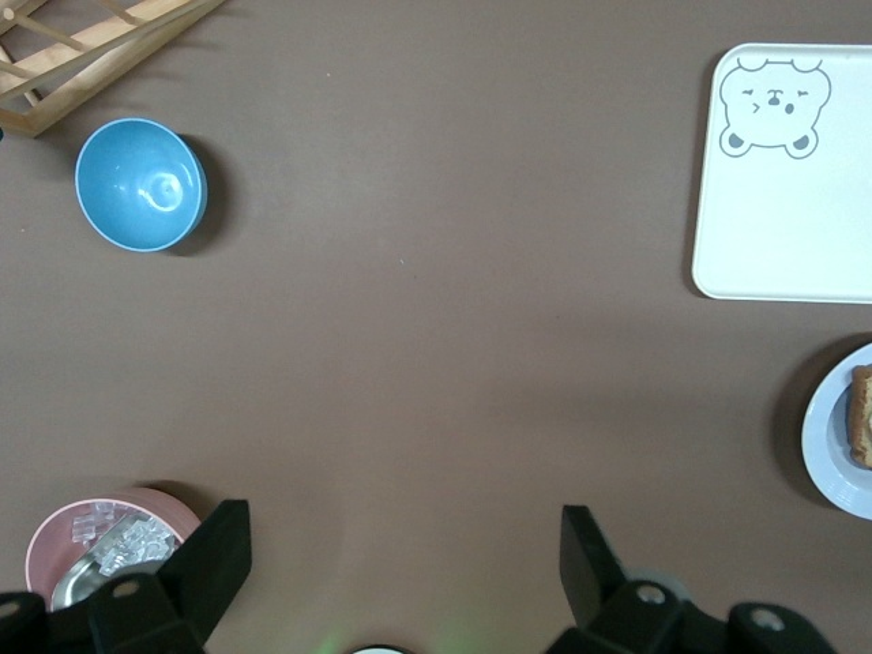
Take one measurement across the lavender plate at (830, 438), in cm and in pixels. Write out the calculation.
Real size ≈ 16.5 cm
Edge pixels: (836, 364), (836, 506)
Size in the image = 506 − 364 = 142 px
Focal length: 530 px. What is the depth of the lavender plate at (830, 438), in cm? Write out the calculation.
Distance from the camera = focal length × real size ÷ size in the image = 530 × 16.5 ÷ 142 = 61.6 cm
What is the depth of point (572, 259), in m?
0.594
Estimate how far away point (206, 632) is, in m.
0.129
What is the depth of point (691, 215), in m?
0.582
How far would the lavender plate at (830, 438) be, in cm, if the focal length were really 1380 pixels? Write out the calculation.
Distance from the camera = focal length × real size ÷ size in the image = 1380 × 16.5 ÷ 142 = 160.4 cm
